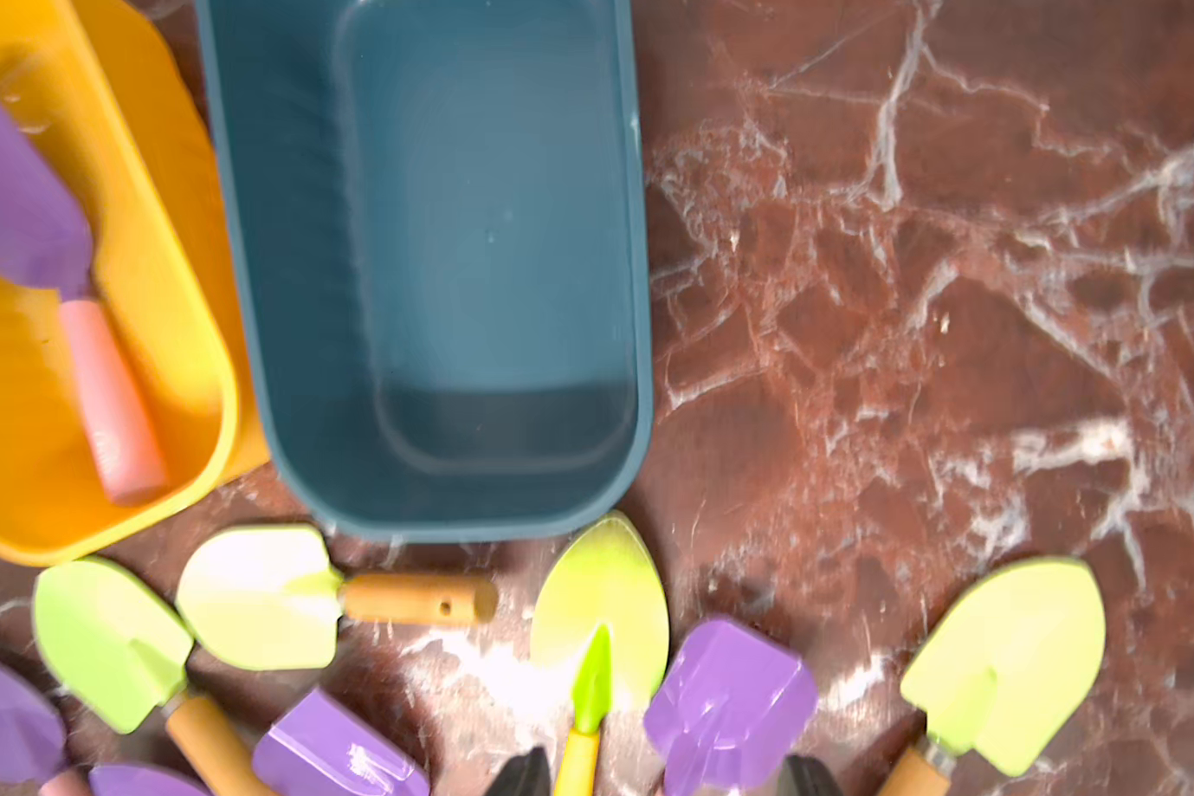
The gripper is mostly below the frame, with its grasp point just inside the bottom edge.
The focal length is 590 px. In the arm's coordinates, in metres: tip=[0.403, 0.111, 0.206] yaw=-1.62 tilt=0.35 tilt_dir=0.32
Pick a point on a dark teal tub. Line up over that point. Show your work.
Dark teal tub: at (422, 55)
Spot straight below the gripper: (717, 498)
Gap right in the image ≈ -0.142 m
Gap up in the image ≈ 0.194 m
Image right, in the arm's axes = (cos(yaw), sin(yaw)) = (cos(-1.62), sin(-1.62)) = (-0.049, -0.999)
Image up, in the arm's axes = (-sin(yaw), cos(yaw)) = (0.999, -0.049)
Move = gap right * image right + gap up * image up = -0.142 * (-0.049, -0.999) + 0.194 * (0.999, -0.049) = (0.201, 0.132) m
New position = tip + move = (0.403, 0.111) + (0.201, 0.132) = (0.604, 0.243) m
Distance to move = sqrt(0.201^2 + 0.132^2) = 0.240 m
Lined up to begin with (within 0.02 m)? 0.240 >= 0.02, so no
